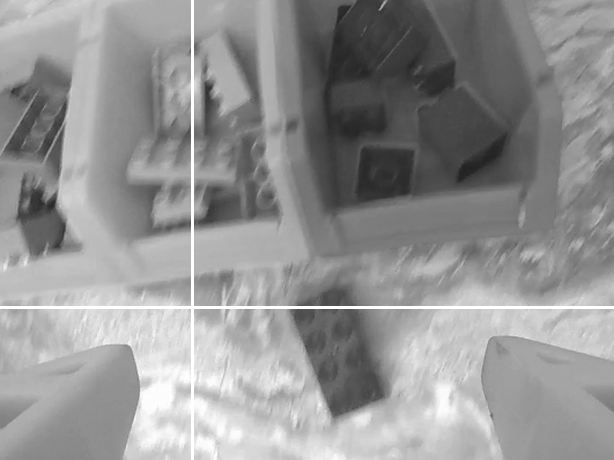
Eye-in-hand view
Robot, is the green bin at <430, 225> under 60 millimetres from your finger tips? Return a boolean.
false
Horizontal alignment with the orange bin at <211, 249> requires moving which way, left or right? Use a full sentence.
To bring the tool in line with the orange bin at <211, 249>, nudge it left.
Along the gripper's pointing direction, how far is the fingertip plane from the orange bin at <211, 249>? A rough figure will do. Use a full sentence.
The fingertips would draw level with the orange bin at <211, 249> after a forward move of 144 millimetres.
